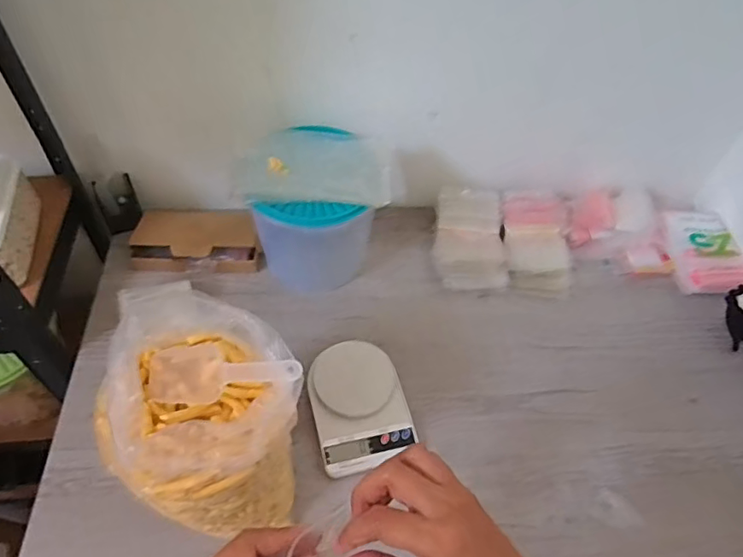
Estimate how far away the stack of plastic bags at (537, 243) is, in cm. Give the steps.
Edge pixels: (538, 189), (543, 294)
True size ~ 18.0 cm
Size in pixels = sqrt((543 - 538)**2 + (294 - 189)**2) = 105 px
Focal length ~ 540 px
Distance from the camera = focal length * true size / size in pixels = 540 * 18.0 / 105 = 92.6 cm
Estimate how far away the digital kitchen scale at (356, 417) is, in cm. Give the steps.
Edge pixels: (339, 342), (374, 467)
True size ~ 18.1 cm
Size in pixels = sqrt((374 - 339)**2 + (467 - 342)**2) = 130 px
Distance from the camera = focal length * true size / size in pixels = 540 * 18.1 / 130 = 75.2 cm
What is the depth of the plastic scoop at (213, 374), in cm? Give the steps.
Edge pixels: (148, 374), (302, 374)
True size ~ 15.2 cm
Size in pixels = 302 - 148 = 154 px
Distance from the camera = focal length * true size / size in pixels = 540 * 15.2 / 154 = 53.3 cm
